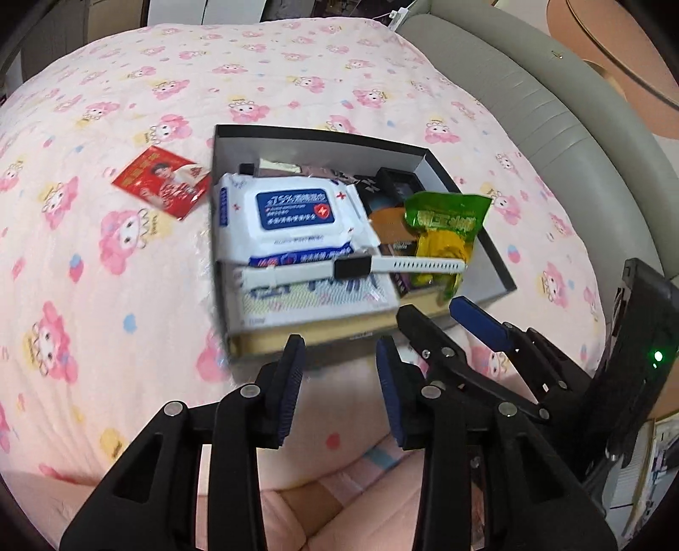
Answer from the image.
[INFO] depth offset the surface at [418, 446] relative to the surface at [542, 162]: -17.4 inches
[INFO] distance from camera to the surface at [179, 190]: 10.4 inches
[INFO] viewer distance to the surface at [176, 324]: 8.2 inches
